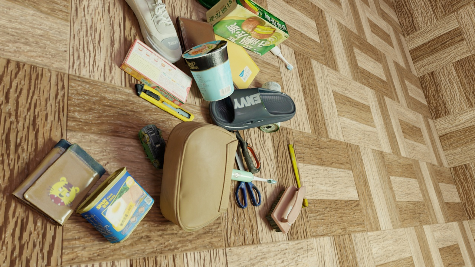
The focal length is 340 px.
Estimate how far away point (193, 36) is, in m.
0.852
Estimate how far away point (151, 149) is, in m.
0.659
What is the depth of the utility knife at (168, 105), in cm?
74.7
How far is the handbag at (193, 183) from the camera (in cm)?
66.4
